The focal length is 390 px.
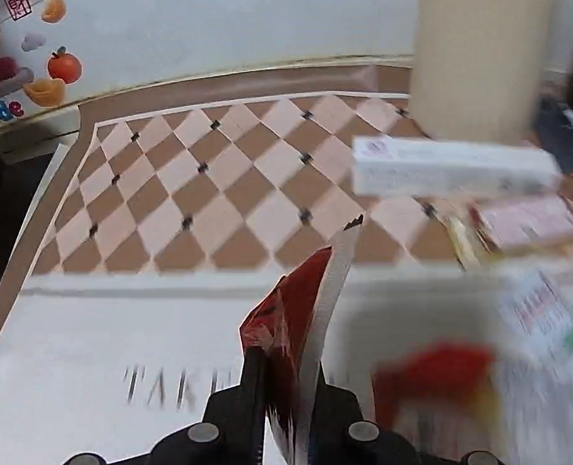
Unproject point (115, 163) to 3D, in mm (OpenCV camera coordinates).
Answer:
(-225, -94, 473)

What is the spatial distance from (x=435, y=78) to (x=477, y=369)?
28.7 centimetres

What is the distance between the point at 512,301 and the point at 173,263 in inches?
12.16

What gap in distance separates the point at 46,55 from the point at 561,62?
2.522 feet

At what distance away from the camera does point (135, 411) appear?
0.271 m

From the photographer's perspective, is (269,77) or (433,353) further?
(269,77)

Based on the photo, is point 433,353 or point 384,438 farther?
point 433,353

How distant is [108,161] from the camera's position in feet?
1.566

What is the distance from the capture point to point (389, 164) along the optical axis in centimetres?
34.8

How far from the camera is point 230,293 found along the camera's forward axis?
32.9 centimetres

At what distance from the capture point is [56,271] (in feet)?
1.229

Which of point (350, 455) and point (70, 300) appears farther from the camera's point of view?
point (70, 300)

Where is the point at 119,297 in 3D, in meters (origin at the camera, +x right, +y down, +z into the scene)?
(-0.160, 0.061, 0.343)

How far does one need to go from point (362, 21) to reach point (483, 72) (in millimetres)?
187

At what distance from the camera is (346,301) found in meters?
0.309

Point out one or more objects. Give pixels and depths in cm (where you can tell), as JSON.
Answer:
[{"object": "white mat", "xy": [74, 364], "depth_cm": 30.3}, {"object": "red wrapper", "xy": [298, 325]}, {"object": "white sachet", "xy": [544, 316], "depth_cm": 26.8}]

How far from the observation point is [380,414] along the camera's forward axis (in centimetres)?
24.8

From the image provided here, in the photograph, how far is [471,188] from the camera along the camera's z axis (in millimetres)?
350
